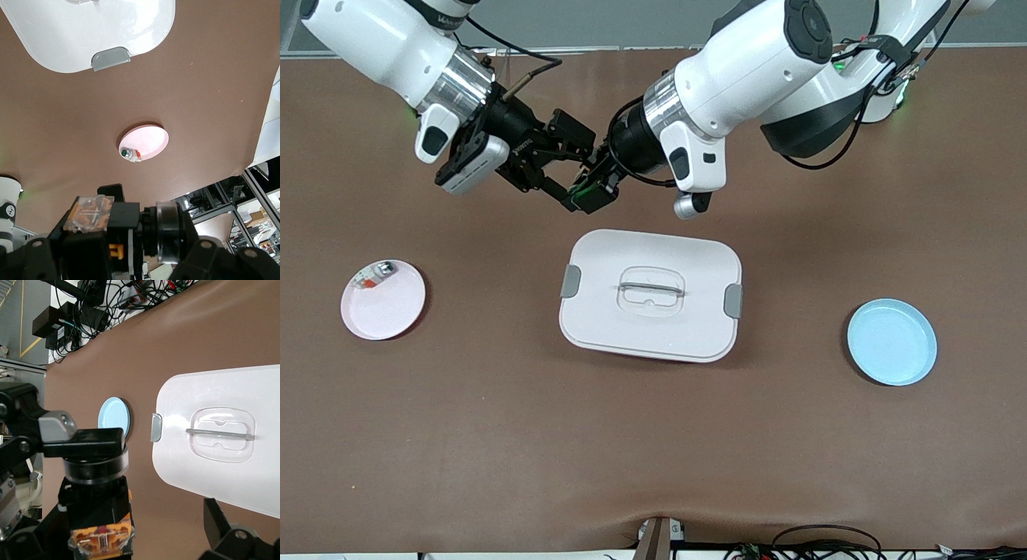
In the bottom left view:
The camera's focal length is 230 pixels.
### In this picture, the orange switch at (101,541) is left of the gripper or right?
Left

